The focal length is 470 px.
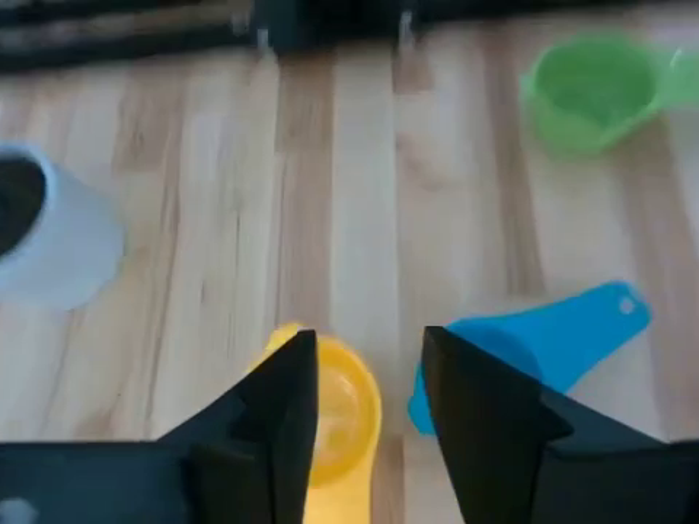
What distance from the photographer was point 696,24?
343 millimetres

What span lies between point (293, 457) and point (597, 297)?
0.237 metres

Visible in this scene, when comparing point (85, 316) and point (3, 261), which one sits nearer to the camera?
point (3, 261)

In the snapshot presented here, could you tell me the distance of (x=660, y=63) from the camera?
0.335 meters

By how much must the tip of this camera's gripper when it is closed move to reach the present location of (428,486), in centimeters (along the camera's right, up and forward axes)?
(3.9, -10.3, 14.9)

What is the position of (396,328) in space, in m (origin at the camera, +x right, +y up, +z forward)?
(0.029, -0.041, 0.292)

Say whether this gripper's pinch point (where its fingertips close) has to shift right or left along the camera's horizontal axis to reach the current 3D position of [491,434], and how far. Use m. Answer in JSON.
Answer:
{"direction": "right", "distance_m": 0.017}

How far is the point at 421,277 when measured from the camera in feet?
0.989

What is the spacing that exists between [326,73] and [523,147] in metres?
0.158

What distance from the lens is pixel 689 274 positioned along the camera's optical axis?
283 mm

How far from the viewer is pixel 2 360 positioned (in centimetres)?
31.5

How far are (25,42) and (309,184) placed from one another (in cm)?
30.7

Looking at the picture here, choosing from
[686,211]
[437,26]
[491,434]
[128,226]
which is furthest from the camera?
[437,26]

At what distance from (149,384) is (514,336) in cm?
22.5

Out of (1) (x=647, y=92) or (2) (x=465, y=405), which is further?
(1) (x=647, y=92)

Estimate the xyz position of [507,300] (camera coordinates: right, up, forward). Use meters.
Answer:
(0.095, -0.023, 0.290)

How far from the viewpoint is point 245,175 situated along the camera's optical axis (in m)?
0.344

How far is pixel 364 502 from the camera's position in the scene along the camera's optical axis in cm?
25.3

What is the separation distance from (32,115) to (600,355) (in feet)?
1.510

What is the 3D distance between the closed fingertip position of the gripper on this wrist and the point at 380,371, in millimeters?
181

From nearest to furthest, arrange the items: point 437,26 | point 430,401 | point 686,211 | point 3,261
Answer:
point 430,401 → point 3,261 → point 686,211 → point 437,26

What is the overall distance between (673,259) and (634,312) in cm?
5.6

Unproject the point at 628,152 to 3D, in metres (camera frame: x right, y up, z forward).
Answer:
(0.181, 0.071, 0.315)

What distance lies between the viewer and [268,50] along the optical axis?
382 mm

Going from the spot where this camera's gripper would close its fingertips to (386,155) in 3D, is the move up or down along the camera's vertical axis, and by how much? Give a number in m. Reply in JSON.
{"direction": "up", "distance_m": 0.096}

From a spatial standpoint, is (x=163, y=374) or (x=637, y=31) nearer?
(x=163, y=374)

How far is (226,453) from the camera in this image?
4.2 centimetres
